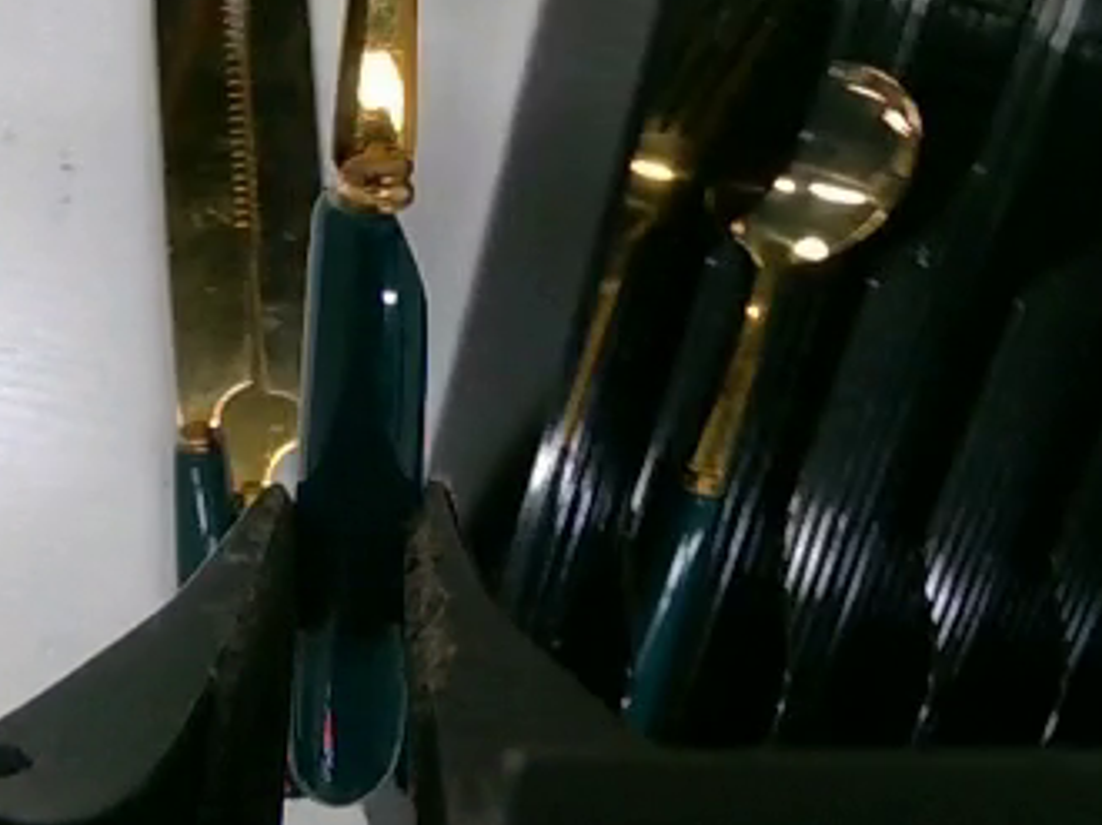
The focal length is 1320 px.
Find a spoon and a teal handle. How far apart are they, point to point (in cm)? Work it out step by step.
Spoon: pixel (839, 188), depth ≈ 27.2 cm
Teal handle: pixel (362, 365), depth ≈ 14.7 cm
Gap across the image ≈ 10.2 cm
Depth gap = 27.2 − 14.7 = 12.5 cm
Straight-line distance = √(gap across the image² + depth gap²) = √(10.2² + 12.5²) = 16.1 cm
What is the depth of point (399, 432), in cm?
14.7
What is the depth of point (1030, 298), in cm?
30.9
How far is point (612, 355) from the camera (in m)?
0.294
